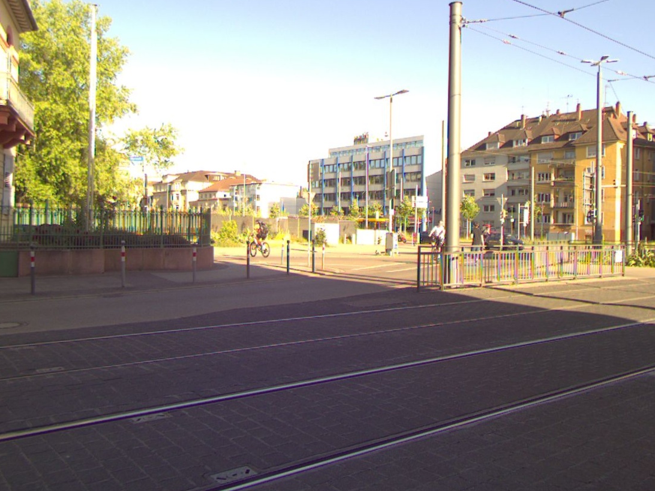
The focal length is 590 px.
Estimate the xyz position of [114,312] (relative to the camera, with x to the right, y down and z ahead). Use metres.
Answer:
(-3.32, 1.01, 8.98)

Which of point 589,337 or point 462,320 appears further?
point 462,320

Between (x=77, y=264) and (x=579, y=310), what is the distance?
11.9 meters

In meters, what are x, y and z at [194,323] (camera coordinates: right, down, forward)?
(-1.85, 1.04, 8.10)

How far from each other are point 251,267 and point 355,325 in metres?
10.3

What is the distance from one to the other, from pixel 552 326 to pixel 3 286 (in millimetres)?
10338

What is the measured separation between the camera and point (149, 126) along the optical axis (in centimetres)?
5838

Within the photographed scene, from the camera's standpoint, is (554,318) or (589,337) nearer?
(589,337)

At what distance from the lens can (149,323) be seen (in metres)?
7.86

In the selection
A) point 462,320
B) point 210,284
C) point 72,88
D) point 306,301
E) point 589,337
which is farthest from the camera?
point 72,88

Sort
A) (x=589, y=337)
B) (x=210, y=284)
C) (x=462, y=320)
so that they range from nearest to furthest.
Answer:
(x=589, y=337), (x=462, y=320), (x=210, y=284)

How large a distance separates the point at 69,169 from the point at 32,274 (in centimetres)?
4260

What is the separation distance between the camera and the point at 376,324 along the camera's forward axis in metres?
8.36

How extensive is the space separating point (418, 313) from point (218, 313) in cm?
314

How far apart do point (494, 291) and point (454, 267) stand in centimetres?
131

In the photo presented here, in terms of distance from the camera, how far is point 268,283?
555 inches

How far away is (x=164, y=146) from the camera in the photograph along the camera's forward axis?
5894 centimetres

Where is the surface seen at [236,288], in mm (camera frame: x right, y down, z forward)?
(-2094, 923, 13314)

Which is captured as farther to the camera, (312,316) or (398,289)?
(398,289)

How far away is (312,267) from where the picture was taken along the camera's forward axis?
18.9 m

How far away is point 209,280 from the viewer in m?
14.5

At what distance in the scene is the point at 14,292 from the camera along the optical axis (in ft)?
36.9

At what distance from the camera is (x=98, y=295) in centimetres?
1141
